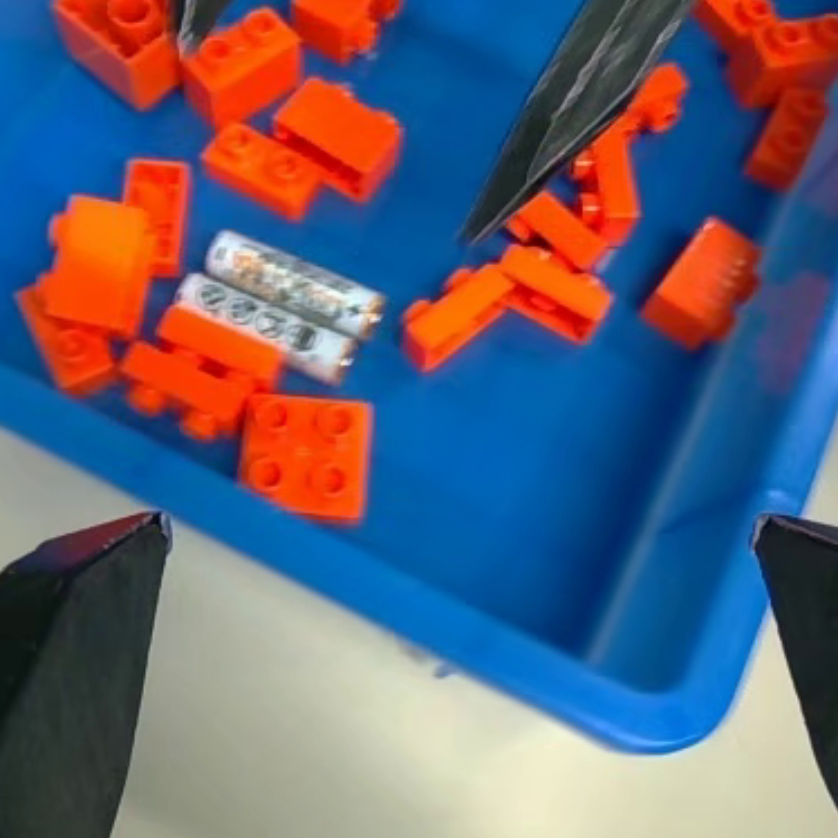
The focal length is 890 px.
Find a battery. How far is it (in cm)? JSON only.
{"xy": [263, 272], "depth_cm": 22.6}
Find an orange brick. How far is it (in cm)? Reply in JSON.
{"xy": [308, 442], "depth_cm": 21.5}
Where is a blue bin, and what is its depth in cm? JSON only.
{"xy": [565, 498], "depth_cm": 22.7}
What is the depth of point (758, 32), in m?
0.256
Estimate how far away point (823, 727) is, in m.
0.085
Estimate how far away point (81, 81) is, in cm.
24.9
